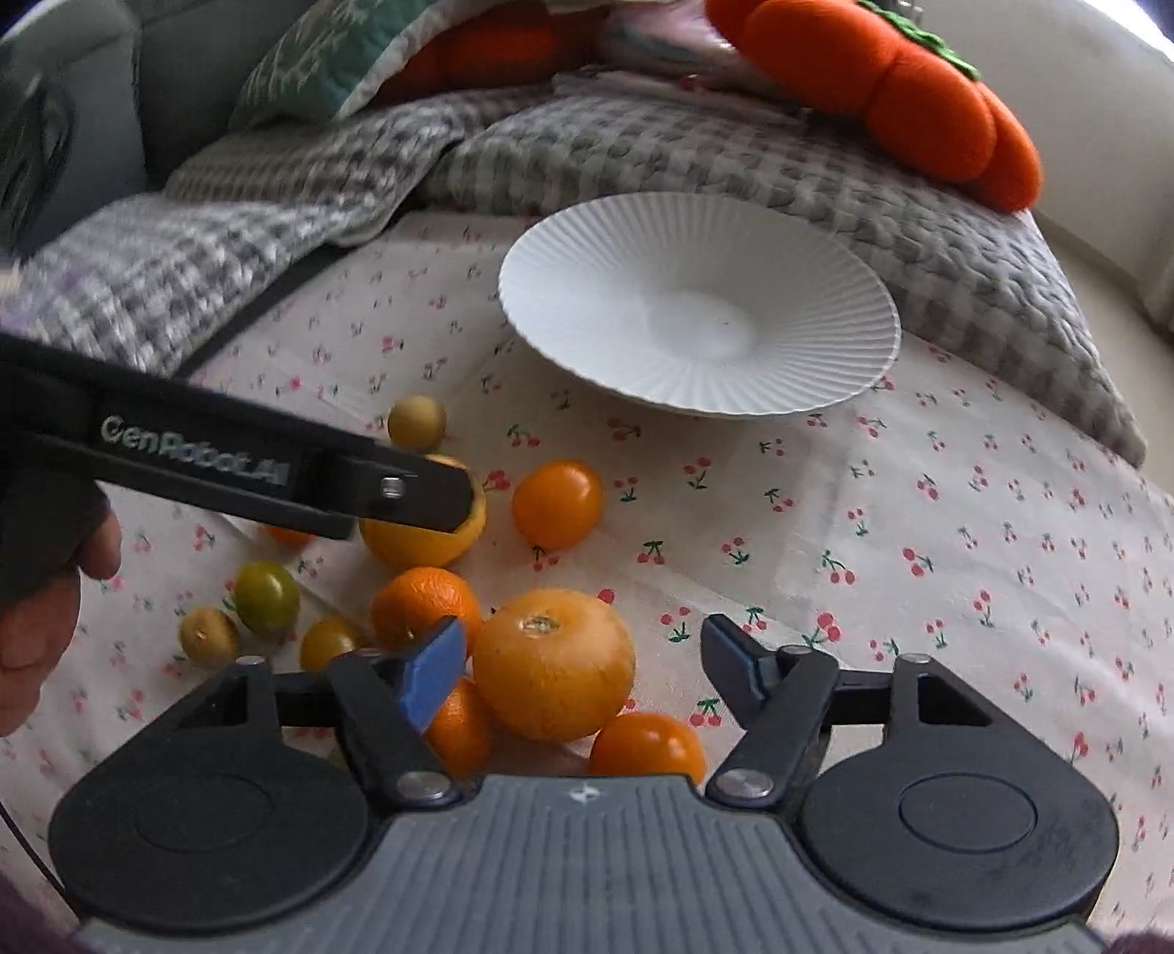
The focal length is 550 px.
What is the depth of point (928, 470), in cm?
23.9
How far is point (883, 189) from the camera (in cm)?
30.1
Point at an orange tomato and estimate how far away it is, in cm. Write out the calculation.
Pixel: (558, 505)
Opposite edges: (519, 533), (598, 476)
Span in the image = sqrt((598 - 519)^2 + (533 - 476)^2) = 97 px
Actual span ≈ 3.8 cm
Distance = focal length * actual span / span in the image = 550 * 3.8 / 97 = 21.5 cm
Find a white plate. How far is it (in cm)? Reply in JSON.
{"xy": [624, 243], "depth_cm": 31.1}
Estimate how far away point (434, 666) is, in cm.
10.2
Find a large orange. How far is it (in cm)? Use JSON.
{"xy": [555, 665], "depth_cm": 15.2}
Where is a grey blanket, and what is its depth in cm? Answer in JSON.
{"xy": [734, 155], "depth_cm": 32.6}
